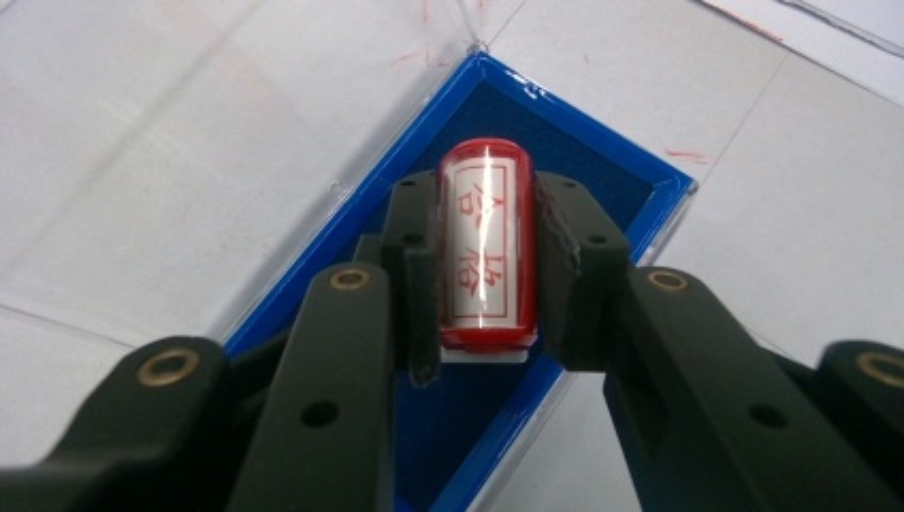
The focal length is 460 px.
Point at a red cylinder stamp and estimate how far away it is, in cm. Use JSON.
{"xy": [485, 244], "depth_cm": 10.2}
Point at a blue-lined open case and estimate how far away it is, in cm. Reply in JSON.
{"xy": [606, 180], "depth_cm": 14.4}
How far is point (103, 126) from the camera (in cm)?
17.7
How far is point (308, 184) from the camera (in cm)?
16.6
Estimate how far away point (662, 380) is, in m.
0.07
